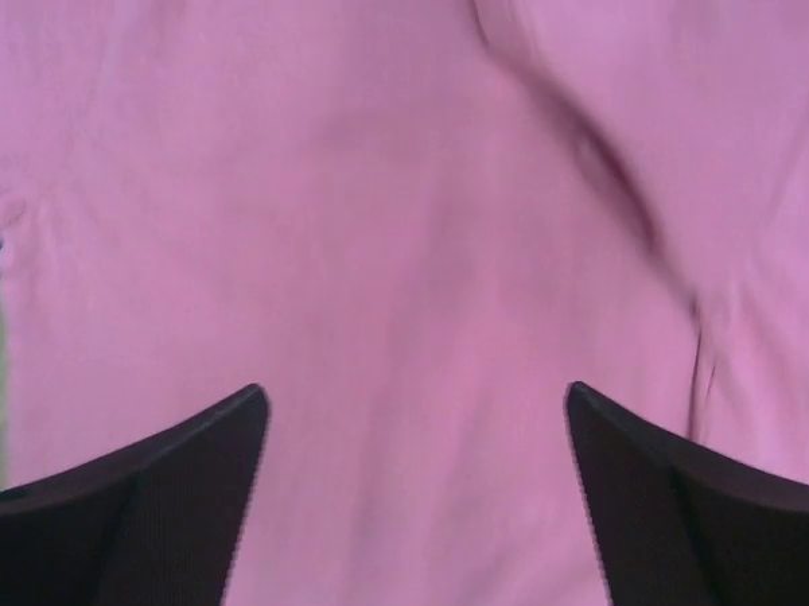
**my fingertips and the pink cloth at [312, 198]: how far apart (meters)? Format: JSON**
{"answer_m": 0.118}

